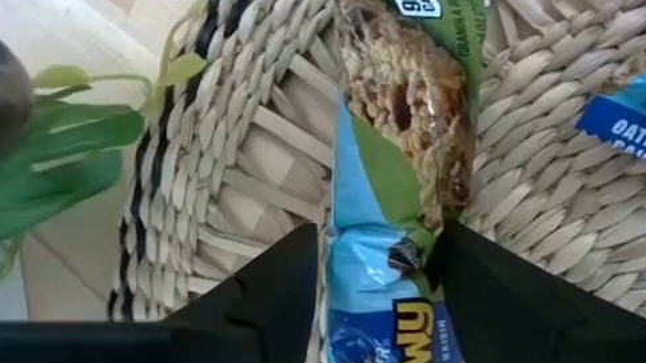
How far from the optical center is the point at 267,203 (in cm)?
12.8

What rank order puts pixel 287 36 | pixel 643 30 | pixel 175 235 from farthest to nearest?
pixel 175 235, pixel 287 36, pixel 643 30

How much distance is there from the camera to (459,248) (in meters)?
0.09

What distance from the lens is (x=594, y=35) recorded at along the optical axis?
93 mm

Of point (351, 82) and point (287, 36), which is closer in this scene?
point (351, 82)

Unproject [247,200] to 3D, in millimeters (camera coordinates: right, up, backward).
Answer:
(-22, -6, -131)

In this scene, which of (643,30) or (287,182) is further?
(287,182)

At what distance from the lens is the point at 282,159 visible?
0.12 meters

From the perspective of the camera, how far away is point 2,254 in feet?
0.58

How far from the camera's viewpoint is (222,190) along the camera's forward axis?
13.3 centimetres

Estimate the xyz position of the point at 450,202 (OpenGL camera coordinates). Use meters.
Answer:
(0.029, -0.005, -0.096)

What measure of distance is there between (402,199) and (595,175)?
4.7 centimetres

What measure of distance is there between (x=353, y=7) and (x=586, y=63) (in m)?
0.06

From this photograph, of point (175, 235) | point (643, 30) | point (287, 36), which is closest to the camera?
point (643, 30)

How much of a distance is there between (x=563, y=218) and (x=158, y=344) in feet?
0.32

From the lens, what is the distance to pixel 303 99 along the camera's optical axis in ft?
0.39

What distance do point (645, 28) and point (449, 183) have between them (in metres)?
0.05

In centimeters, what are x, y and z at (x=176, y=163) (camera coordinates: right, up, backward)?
(-4.5, 0.6, -13.6)

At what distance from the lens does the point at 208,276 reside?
14.1 centimetres

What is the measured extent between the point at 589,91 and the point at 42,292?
19.9 centimetres

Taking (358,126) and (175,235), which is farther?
(175,235)

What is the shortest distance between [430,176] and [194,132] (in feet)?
0.24

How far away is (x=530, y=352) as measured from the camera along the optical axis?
0.06 metres
